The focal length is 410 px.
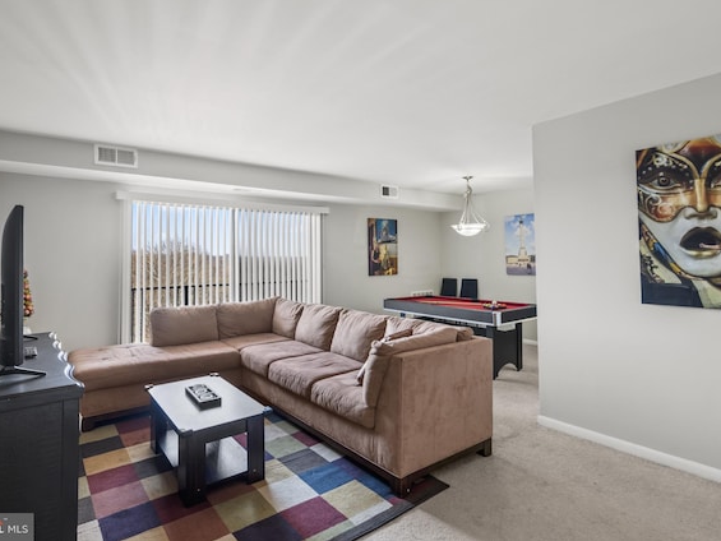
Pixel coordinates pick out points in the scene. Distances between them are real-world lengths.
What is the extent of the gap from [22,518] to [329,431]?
1.75 m

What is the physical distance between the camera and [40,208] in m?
3.99

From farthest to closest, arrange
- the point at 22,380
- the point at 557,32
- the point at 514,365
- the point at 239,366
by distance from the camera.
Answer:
the point at 514,365 → the point at 239,366 → the point at 557,32 → the point at 22,380

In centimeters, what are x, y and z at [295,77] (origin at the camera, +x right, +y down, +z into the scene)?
(-40, -117, 247)

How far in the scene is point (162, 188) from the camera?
465 cm

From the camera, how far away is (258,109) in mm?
2979

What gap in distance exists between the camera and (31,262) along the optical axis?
155 inches

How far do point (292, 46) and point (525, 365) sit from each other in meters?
4.52

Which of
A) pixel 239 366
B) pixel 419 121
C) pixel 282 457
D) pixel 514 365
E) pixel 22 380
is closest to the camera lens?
pixel 22 380

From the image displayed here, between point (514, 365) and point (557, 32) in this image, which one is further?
point (514, 365)

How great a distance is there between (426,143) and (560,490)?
3005mm

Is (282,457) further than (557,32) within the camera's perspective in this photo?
Yes

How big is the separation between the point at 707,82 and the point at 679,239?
96cm

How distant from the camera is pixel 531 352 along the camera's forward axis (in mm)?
5764

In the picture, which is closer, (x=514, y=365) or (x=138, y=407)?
(x=138, y=407)

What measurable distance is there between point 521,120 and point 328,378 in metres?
2.54

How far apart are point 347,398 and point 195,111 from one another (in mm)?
2335

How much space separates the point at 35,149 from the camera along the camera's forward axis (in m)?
3.48

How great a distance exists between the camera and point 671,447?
267 cm

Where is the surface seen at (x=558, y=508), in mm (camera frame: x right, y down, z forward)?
(1046, 1261, 2181)

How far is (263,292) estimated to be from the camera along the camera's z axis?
5466mm

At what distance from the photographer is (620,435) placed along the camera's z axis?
2904mm

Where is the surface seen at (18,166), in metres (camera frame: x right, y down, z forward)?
(-3.04, -0.92, 3.57)
